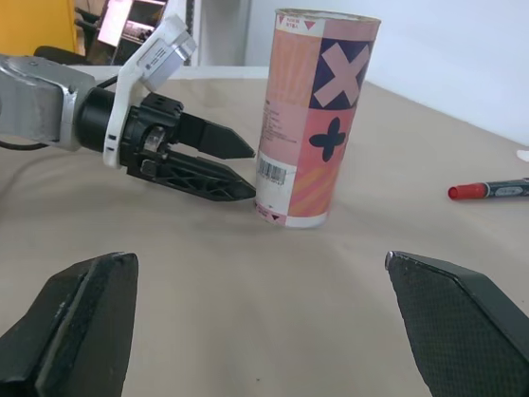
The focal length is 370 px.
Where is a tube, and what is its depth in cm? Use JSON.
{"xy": [316, 118], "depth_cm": 24.5}
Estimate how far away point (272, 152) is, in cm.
26.9
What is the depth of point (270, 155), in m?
0.272
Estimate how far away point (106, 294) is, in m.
0.074
